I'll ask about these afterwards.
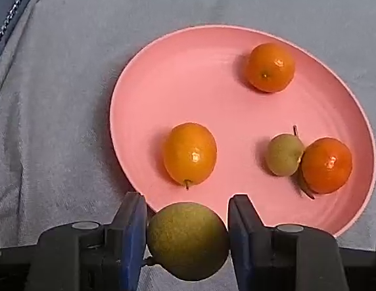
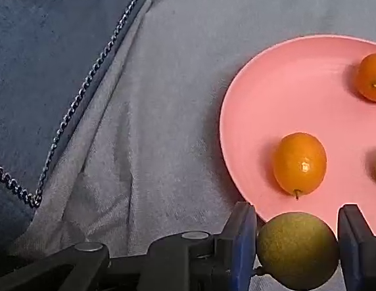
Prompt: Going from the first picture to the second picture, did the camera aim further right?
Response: No.

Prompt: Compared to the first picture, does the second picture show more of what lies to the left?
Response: Yes.

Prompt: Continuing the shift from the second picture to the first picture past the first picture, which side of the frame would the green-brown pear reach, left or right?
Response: Left.

